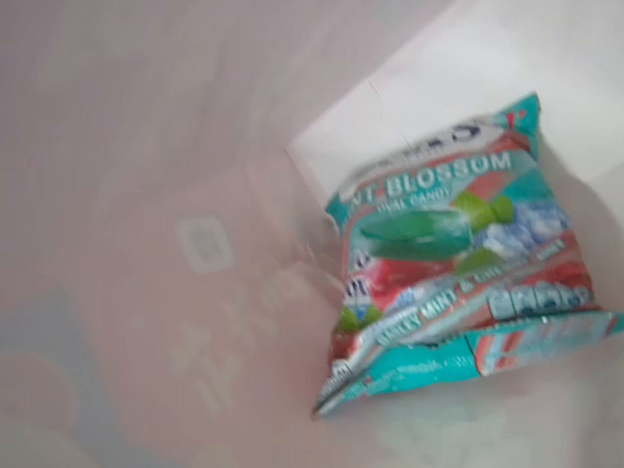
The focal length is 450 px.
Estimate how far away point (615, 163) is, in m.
0.248
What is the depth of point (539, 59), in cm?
25.0
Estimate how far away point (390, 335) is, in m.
0.212
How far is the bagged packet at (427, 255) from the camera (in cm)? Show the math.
True size ~ 11.4 cm
Endpoints: (389, 155), (474, 377)
Size in pixels = sqrt((474 - 389)**2 + (377 - 155)**2) = 238 px
Distance from the camera = focal length * true size / size in pixels = 450 * 11.4 / 238 = 21.6 cm
